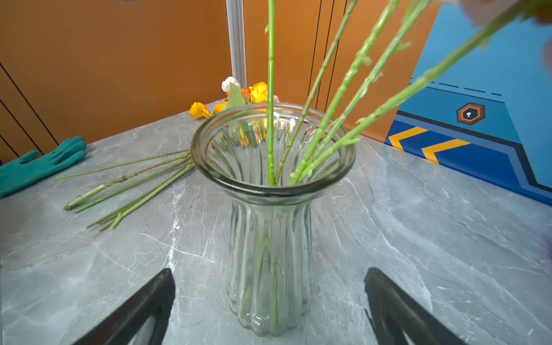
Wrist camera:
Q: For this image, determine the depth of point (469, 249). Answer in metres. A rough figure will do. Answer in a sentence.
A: The z-distance from the camera to point (469, 249) is 0.31 metres.
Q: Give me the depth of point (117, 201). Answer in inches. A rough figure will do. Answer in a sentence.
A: The camera sees point (117, 201) at a depth of 14 inches.
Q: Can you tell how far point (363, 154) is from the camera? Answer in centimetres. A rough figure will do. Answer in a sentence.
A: From the lens, point (363, 154) is about 50 centimetres away.
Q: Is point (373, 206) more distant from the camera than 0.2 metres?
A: yes
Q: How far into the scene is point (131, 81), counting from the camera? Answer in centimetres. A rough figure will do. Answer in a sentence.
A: The distance between the lens and point (131, 81) is 58 centimetres.
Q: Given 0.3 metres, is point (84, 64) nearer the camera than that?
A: no
